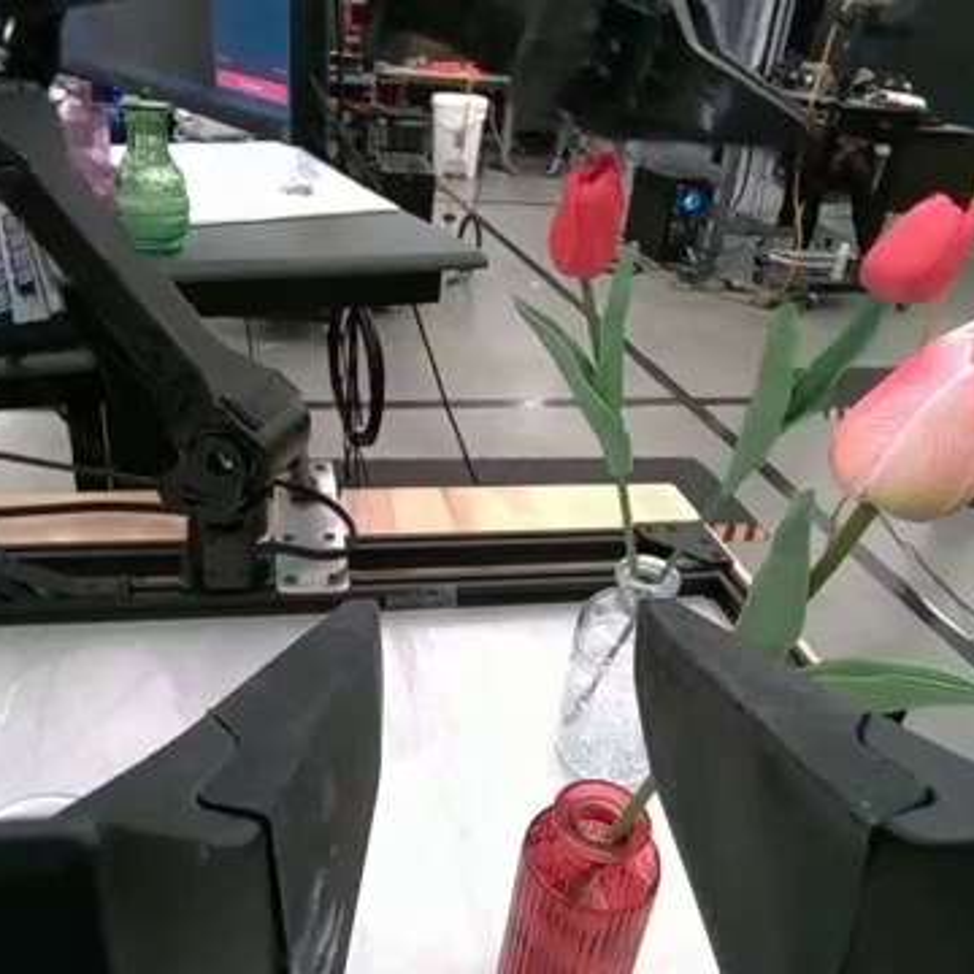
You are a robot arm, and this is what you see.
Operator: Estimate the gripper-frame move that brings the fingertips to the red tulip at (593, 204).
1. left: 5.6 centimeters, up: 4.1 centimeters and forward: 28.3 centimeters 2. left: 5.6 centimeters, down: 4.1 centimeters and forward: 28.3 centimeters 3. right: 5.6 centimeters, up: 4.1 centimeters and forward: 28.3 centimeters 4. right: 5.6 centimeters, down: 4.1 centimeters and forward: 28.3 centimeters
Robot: 3. right: 5.6 centimeters, up: 4.1 centimeters and forward: 28.3 centimeters
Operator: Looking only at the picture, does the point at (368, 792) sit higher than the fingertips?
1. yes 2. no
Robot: 2. no
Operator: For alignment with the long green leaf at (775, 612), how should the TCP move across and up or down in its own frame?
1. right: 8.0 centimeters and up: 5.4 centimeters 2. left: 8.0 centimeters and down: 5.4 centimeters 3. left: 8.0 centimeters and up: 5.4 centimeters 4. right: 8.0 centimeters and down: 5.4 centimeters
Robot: 4. right: 8.0 centimeters and down: 5.4 centimeters
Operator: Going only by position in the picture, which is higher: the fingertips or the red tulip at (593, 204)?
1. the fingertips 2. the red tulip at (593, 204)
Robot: 2. the red tulip at (593, 204)
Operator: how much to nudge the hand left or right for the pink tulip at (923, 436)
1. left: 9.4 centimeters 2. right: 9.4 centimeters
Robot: 2. right: 9.4 centimeters
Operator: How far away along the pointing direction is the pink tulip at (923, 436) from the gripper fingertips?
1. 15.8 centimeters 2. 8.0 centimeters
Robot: 2. 8.0 centimeters
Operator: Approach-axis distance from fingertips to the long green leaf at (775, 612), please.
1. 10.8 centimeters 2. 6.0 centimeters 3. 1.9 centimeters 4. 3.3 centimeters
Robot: 1. 10.8 centimeters
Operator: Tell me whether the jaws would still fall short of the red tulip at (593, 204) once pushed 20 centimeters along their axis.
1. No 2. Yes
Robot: 2. Yes
